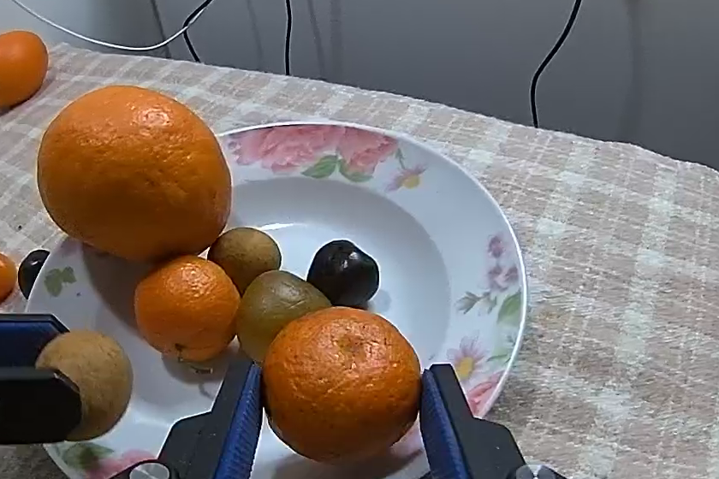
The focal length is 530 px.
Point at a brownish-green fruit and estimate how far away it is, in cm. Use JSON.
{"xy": [276, 299], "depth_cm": 16.7}
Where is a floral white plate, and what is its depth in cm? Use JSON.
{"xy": [310, 183], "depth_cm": 23.1}
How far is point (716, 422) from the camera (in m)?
0.146
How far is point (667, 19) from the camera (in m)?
0.317
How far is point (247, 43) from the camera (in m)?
0.562
